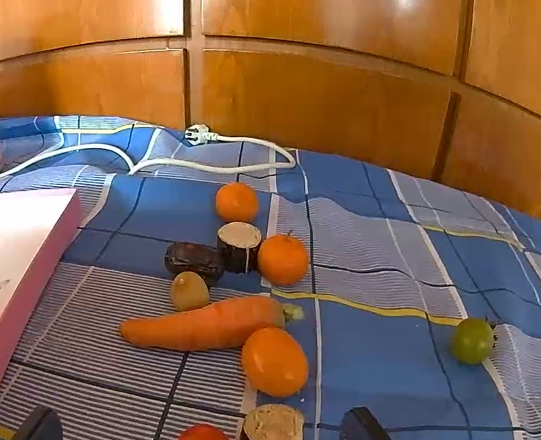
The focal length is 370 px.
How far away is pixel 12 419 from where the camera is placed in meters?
0.13

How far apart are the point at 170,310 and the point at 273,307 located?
70 mm

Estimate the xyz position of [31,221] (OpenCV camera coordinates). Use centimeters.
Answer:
(-21.9, -0.8, 29.4)

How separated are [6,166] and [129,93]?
0.21 metres

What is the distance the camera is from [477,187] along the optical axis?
1.810 ft

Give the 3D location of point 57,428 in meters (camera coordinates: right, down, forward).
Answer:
(-0.060, 0.058, 0.081)

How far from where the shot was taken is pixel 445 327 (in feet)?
0.83

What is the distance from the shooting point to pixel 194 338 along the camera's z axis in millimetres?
196

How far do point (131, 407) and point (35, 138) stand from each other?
0.51 meters

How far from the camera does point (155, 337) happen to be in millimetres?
195

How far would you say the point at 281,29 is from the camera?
46.3 centimetres

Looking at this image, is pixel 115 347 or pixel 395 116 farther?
pixel 395 116

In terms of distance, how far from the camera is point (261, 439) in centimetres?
13.5

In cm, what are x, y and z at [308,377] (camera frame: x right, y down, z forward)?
(2.4, 8.7, 19.6)

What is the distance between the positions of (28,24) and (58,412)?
1.883 feet

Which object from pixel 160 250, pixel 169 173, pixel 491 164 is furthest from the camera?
pixel 491 164

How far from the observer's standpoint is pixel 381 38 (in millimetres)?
462

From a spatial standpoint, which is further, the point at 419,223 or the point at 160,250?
the point at 419,223

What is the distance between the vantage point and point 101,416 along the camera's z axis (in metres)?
0.15

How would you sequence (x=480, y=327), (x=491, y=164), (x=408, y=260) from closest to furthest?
(x=480, y=327) → (x=408, y=260) → (x=491, y=164)

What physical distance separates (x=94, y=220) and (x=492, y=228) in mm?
467

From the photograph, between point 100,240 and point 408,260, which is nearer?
point 100,240

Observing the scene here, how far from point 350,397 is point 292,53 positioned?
440 mm
